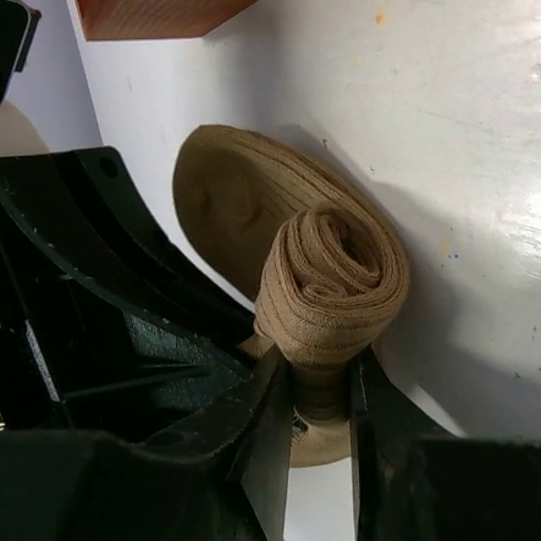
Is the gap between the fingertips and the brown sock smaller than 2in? nope
